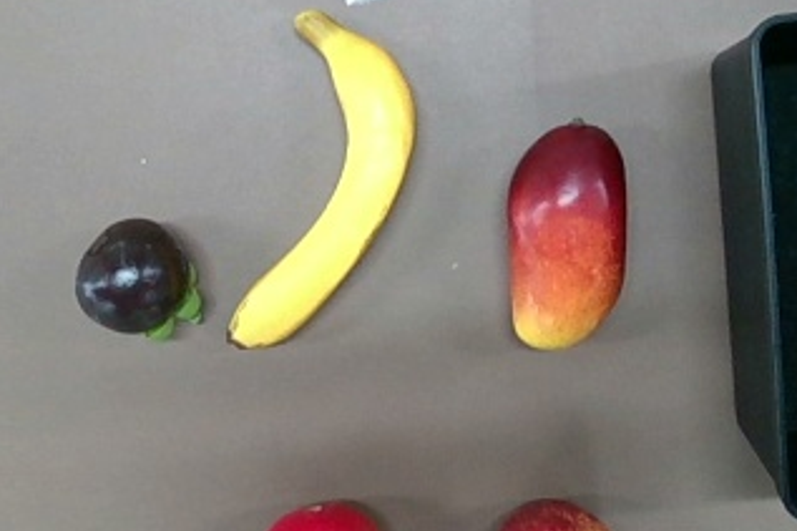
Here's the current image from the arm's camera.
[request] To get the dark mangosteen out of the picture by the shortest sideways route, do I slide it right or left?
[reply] Left.
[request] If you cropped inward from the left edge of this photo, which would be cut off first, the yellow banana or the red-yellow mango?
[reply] The yellow banana.
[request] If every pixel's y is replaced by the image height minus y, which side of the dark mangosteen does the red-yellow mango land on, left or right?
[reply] Right.
